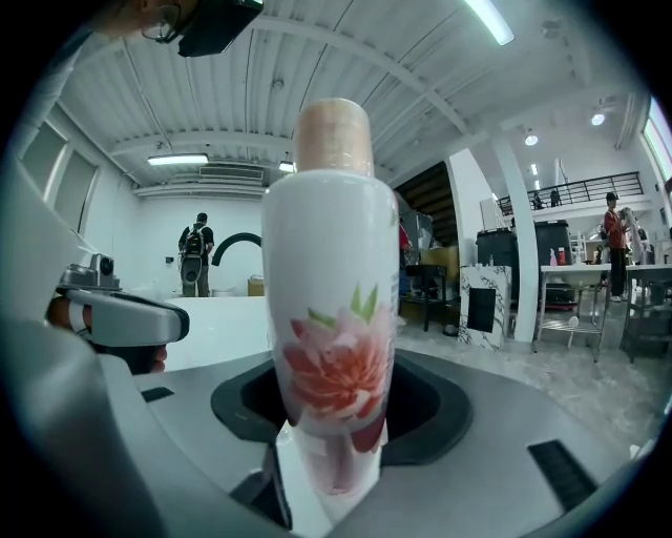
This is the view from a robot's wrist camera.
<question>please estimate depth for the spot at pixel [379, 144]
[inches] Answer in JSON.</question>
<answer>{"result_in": 86.9}</answer>
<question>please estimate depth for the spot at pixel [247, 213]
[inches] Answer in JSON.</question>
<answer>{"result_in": 127.9}</answer>
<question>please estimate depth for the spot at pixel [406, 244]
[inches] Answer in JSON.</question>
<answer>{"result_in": 78.3}</answer>
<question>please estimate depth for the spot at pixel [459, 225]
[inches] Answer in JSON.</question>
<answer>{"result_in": 78.1}</answer>
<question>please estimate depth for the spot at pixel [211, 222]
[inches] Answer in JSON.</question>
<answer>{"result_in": 115.4}</answer>
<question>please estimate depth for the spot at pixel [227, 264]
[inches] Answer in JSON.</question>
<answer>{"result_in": 120.7}</answer>
